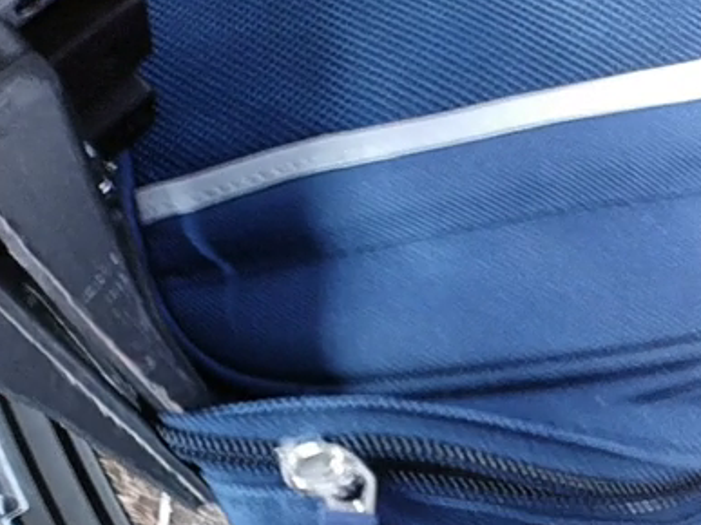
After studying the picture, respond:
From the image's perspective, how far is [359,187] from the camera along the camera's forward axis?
128mm

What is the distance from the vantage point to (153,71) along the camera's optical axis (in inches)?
5.86

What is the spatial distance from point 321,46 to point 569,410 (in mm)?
93

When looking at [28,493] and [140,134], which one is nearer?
[140,134]

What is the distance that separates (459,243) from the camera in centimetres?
12.4

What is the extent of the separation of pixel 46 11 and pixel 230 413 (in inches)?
3.27

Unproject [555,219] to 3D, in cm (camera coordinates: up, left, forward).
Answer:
(0.9, -4.1, 12.1)

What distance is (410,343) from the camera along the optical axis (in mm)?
119

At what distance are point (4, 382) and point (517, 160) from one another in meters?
0.10

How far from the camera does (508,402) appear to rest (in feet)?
0.36

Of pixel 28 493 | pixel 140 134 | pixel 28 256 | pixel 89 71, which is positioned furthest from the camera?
pixel 28 493

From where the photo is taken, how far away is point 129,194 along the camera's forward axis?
146 millimetres

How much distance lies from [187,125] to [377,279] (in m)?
0.06

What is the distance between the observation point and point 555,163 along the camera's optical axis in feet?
0.39

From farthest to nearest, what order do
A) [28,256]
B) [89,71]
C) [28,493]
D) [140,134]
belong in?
[28,493] > [140,134] > [89,71] > [28,256]

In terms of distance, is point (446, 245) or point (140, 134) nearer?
point (446, 245)

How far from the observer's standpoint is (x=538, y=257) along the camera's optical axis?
0.12 metres

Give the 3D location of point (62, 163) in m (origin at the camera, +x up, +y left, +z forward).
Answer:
(0.016, 0.044, 0.088)

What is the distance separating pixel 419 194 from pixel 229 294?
47 mm

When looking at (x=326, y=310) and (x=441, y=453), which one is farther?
(x=326, y=310)

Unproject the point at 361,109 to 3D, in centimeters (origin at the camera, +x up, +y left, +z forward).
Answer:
(3.3, -0.2, 13.3)

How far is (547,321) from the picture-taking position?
0.376 feet

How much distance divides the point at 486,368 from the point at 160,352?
0.196 feet
